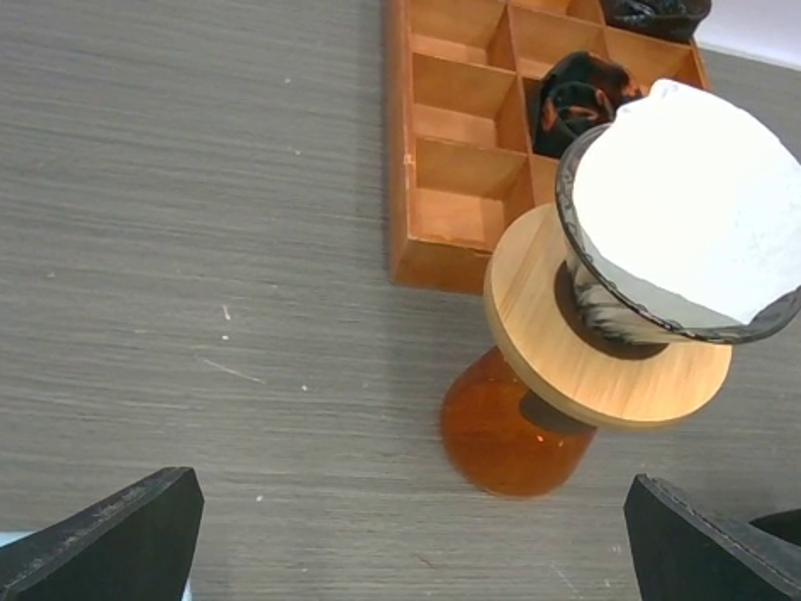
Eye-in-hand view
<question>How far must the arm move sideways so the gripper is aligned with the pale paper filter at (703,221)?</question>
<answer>10.5 cm right</answer>
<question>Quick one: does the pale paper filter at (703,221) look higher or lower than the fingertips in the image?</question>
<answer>higher</answer>
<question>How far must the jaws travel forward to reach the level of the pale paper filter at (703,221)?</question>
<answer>13.9 cm</answer>
